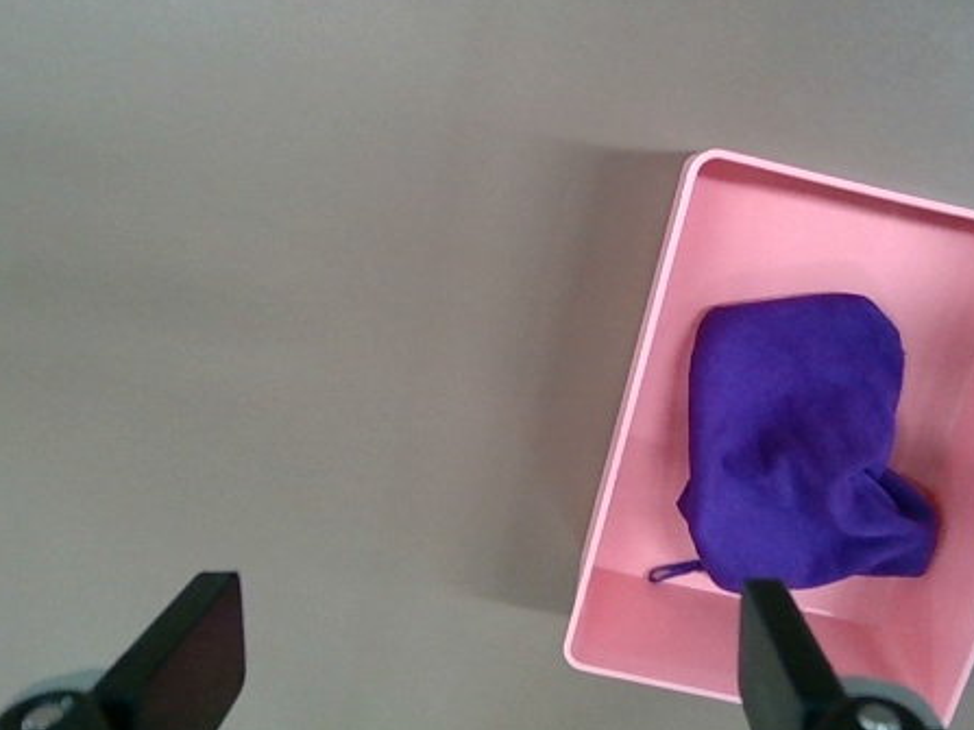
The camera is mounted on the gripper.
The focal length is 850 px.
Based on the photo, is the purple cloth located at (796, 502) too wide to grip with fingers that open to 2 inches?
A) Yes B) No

A

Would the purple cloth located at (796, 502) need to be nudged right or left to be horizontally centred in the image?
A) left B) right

A

